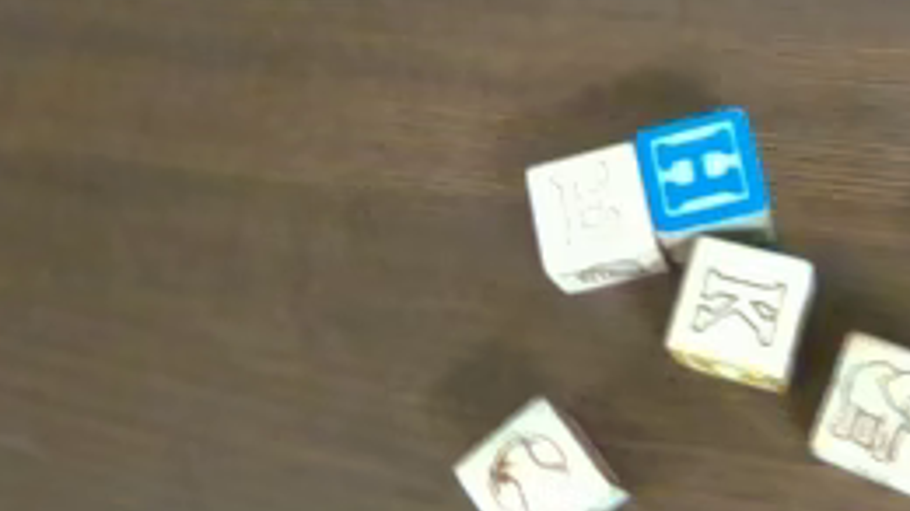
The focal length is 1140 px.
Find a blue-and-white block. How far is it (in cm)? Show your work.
Pixel: (694, 155)
Endpoints: (691, 119), (715, 232)
Size in pixels = sqrt((715 - 691)**2 + (232 - 119)**2) = 116 px
Actual size ~ 3.2 cm
Distance = focal length * actual size / size in pixels = 1140 * 3.2 / 116 = 31.4 cm
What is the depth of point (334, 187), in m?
0.368
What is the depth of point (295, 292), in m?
0.360
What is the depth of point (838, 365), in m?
0.278
